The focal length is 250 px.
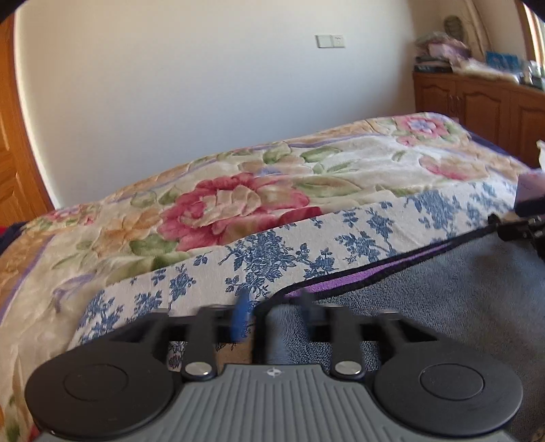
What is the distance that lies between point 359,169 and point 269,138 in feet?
3.347

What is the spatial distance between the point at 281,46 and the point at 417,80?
91.5 centimetres

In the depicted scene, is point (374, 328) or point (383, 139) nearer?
point (374, 328)

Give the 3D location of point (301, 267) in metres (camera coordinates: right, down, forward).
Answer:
(0.024, 0.030, 0.239)

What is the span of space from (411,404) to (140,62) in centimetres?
155.7

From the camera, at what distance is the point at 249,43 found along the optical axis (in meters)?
1.067

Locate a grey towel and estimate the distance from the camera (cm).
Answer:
(443, 292), 16.4 cm

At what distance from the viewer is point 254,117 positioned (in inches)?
51.07

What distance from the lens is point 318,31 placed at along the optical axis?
1.076 metres

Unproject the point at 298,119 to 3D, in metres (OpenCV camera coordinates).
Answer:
(0.126, -0.670, 1.345)

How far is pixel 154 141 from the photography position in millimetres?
1239

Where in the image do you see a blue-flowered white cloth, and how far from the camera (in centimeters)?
[273,252], 26.5 centimeters

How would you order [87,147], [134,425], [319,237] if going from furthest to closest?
[87,147] > [319,237] > [134,425]

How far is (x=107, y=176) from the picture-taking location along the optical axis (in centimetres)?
126.4

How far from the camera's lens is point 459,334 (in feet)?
0.425

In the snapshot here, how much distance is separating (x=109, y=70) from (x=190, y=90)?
52.4 cm

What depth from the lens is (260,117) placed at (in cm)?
130.3

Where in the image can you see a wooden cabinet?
(484,102)

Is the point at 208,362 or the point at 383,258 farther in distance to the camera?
the point at 383,258

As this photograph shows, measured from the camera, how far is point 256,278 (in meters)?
0.237
